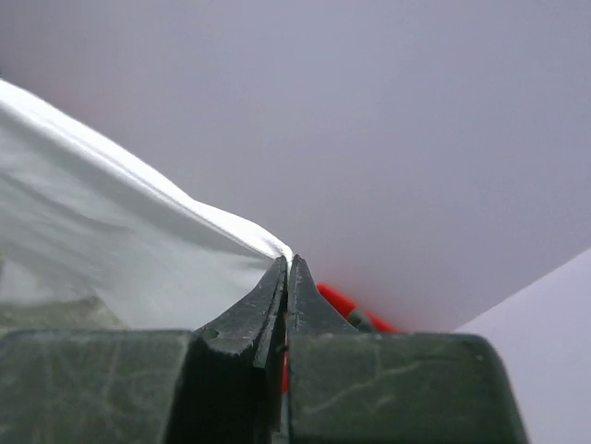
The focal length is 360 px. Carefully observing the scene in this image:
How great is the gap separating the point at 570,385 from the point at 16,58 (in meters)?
1.167

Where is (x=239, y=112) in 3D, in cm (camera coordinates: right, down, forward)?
(-11.3, -19.3, 65.2)

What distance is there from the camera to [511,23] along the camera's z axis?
16.85 inches

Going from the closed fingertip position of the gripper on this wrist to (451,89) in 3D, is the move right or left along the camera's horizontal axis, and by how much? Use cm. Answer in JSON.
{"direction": "right", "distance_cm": 20.9}

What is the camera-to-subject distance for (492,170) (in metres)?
0.538

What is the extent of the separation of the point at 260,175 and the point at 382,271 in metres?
0.314

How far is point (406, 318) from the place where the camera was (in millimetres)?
799

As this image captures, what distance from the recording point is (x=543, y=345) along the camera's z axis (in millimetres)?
518

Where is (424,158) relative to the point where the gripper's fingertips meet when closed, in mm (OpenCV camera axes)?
(196, -115, 420)

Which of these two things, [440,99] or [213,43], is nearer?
[440,99]

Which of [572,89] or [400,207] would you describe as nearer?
[572,89]

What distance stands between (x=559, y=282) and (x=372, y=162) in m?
0.346

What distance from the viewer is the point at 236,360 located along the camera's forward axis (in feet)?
0.142

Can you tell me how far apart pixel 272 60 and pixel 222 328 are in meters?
0.566

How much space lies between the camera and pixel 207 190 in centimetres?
80.3

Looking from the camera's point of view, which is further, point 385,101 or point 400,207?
point 400,207

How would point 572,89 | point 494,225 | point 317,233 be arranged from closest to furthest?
point 572,89
point 494,225
point 317,233

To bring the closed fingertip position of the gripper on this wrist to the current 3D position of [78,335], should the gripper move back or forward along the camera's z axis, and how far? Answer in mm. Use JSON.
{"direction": "back", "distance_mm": 115}

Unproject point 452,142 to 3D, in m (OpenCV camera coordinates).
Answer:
(0.224, -0.115, 0.538)

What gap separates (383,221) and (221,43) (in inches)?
16.26

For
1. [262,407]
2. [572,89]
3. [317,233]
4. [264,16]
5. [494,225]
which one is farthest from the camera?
[317,233]

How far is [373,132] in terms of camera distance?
0.577 m

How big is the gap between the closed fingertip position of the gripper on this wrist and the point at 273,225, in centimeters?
64.0

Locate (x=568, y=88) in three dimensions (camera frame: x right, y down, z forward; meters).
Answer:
(0.328, -0.162, 0.443)

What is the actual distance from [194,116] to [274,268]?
641 mm

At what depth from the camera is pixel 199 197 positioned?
2.712 feet

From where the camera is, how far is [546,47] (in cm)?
42.8
